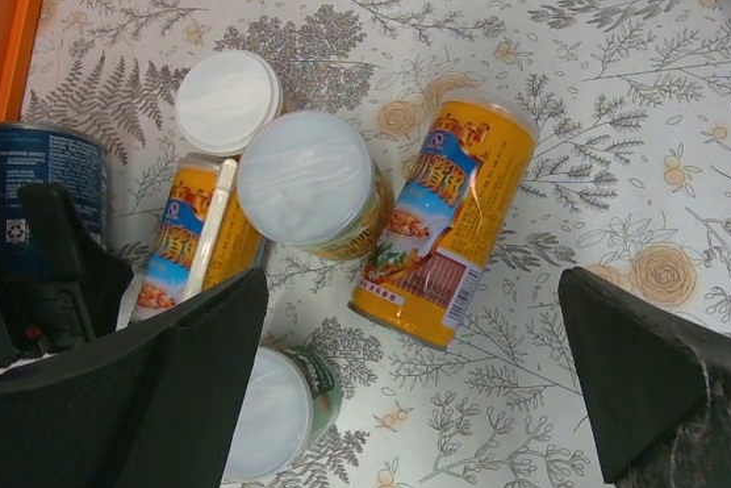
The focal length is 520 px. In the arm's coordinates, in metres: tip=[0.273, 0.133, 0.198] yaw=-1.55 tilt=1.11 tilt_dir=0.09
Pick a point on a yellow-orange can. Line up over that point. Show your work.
Yellow-orange can: at (425, 267)
Spot straight below the gripper: (453, 304)
Offset right in the image ≈ -0.014 m
Offset up in the image ≈ 0.019 m
Image right, in the arm's axes = (cos(yaw), sin(yaw)) = (cos(-1.55), sin(-1.55)) = (0.021, -1.000)
Image up, in the arm's axes = (-sin(yaw), cos(yaw)) = (1.000, 0.021)
Move = offset right · image right + offset up · image up = -0.014 · (0.021, -1.000) + 0.019 · (1.000, 0.021) = (0.019, 0.014) m
Goal = tip + move = (0.273, 0.133) + (0.019, 0.014) = (0.292, 0.147) m
Distance to move = √(0.019² + 0.014²) = 0.024 m
Lined up before moving (within 0.02 m)? 0.024 ≥ 0.02, so no
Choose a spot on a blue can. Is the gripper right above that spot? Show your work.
Blue can: at (30, 154)
Spot straight below the gripper: (453, 304)
Offset right in the image ≈ -0.244 m
Offset up in the image ≈ 0.088 m
Image right, in the arm's axes = (cos(yaw), sin(yaw)) = (cos(-1.55), sin(-1.55)) = (0.021, -1.000)
Image up, in the arm's axes = (-sin(yaw), cos(yaw)) = (1.000, 0.021)
Move = offset right · image right + offset up · image up = -0.244 · (0.021, -1.000) + 0.088 · (1.000, 0.021) = (0.083, 0.246) m
Goal = tip + move = (0.273, 0.133) + (0.083, 0.246) = (0.356, 0.379) m
Distance to move = √(0.083² + 0.246²) = 0.260 m
Lined up (within 0.02 m)? 0.260 ≥ 0.02, so no
